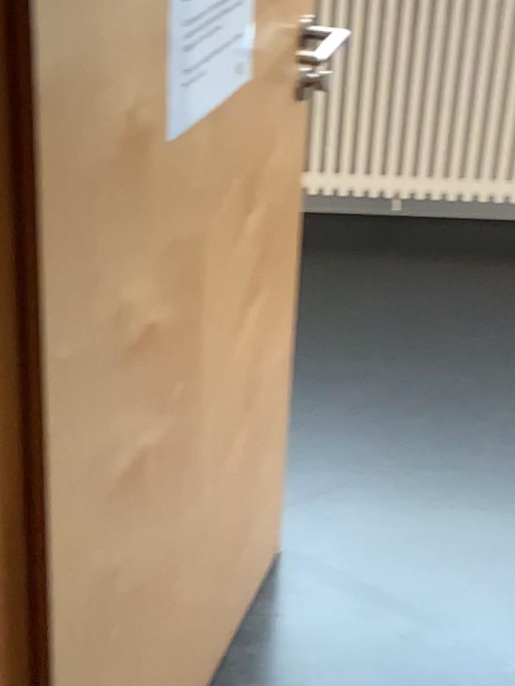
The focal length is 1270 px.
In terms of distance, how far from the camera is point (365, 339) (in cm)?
325

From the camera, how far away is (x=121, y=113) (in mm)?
1379

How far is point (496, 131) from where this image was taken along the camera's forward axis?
3.75 meters

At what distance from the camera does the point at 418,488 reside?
2711mm

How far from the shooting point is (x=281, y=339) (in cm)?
220

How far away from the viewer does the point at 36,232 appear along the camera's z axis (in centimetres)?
125

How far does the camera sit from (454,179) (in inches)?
151

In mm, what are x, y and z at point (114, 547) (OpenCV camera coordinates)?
(-184, 262, 1645)

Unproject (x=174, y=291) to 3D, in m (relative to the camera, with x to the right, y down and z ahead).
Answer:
(-0.11, -0.07, 1.66)

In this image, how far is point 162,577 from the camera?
185 cm

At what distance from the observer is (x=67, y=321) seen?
1373 mm
